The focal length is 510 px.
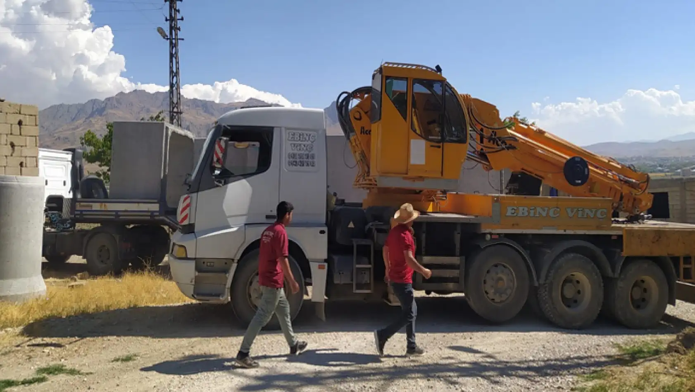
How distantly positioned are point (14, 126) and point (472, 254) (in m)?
9.13

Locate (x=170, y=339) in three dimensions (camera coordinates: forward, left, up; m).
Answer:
(6.89, 2.40, -1.96)

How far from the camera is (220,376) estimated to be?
17.5ft

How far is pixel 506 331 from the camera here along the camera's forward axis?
7.54 meters

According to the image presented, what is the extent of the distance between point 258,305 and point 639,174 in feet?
22.9

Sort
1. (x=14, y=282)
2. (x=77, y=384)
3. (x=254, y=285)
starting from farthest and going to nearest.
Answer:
(x=14, y=282)
(x=254, y=285)
(x=77, y=384)

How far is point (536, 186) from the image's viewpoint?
29.8ft

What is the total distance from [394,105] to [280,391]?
4.44 m

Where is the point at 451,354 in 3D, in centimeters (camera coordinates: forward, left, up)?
(626, -128, -196)

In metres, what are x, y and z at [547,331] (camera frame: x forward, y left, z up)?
(7.55, -2.98, -2.03)

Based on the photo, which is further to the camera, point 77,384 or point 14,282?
point 14,282

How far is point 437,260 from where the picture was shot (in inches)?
304

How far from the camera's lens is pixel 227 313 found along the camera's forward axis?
8297 millimetres

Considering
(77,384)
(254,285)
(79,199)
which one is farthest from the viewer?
(79,199)

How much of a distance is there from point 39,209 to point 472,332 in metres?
8.00

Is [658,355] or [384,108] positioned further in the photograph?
[384,108]

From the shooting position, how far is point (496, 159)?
28.6 feet

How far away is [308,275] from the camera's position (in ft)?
24.2

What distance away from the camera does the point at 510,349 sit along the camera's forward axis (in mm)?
6531

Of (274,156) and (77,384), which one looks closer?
(77,384)

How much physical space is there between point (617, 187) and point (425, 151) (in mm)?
3606

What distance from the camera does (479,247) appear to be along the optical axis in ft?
25.5

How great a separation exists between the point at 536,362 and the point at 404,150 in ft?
11.2
